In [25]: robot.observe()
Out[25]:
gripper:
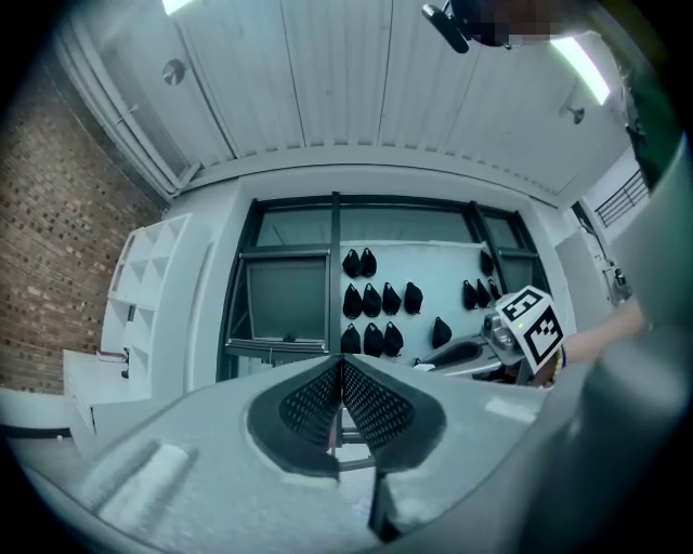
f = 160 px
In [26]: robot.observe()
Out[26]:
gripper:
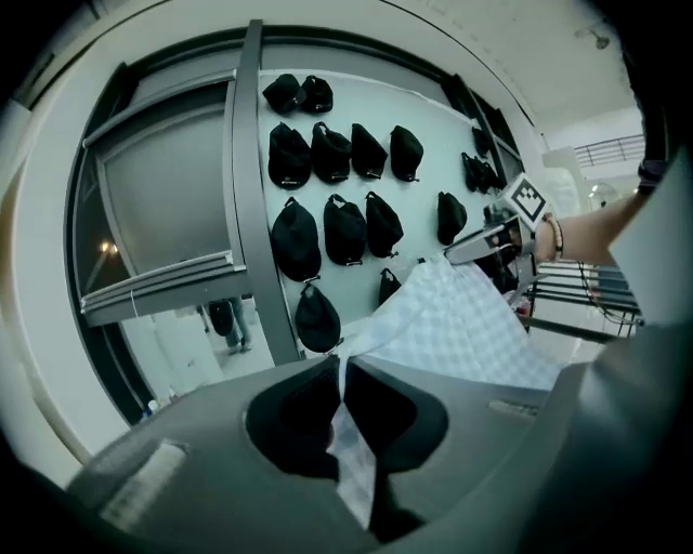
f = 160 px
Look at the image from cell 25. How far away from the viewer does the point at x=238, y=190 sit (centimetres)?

137 centimetres.

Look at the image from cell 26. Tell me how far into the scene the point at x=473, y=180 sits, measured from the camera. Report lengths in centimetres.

78 centimetres.

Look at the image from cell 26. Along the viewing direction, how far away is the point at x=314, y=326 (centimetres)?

50 centimetres.

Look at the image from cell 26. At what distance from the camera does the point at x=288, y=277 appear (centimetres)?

53 centimetres.

